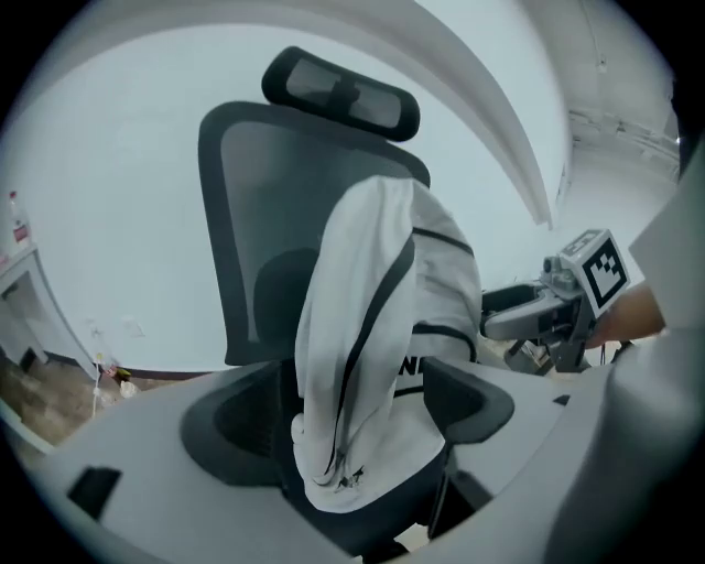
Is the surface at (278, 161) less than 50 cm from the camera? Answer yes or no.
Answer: Yes.
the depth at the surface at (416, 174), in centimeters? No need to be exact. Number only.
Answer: 39
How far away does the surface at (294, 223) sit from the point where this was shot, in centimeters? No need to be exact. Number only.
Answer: 30
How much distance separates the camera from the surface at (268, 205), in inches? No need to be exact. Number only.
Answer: 11
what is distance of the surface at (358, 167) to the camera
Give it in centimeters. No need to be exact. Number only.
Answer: 32
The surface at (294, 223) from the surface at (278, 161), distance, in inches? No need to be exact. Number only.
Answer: 5
